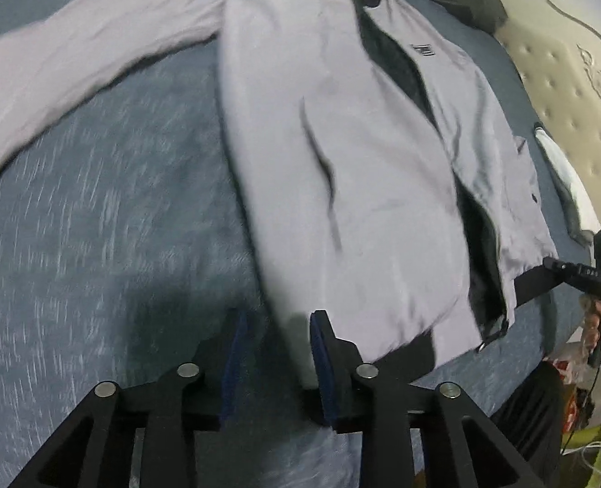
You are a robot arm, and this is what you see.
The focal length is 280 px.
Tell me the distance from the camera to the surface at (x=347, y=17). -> 11.5 inches
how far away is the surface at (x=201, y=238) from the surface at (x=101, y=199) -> 2.8 inches
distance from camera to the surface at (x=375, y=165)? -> 9.0 inches
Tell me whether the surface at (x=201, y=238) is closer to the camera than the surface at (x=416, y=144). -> yes
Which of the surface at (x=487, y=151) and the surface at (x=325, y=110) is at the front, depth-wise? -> the surface at (x=325, y=110)
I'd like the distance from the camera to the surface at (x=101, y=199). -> 5.7 inches
